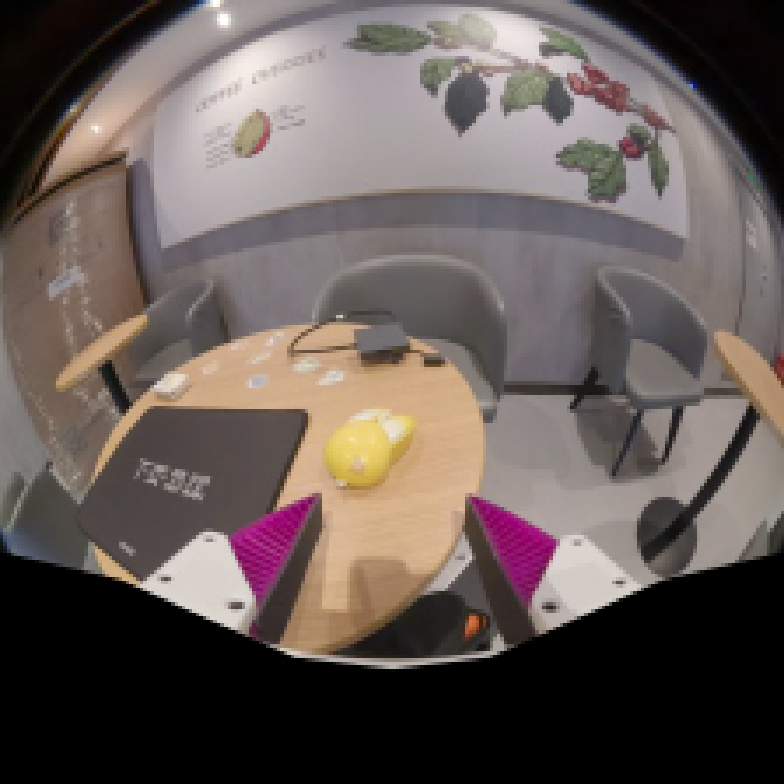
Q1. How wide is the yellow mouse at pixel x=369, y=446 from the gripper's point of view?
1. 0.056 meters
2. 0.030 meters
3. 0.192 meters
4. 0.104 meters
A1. 1

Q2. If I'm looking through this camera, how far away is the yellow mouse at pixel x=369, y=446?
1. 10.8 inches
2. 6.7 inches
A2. 1

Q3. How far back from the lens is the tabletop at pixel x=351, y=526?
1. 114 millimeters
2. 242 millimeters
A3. 2

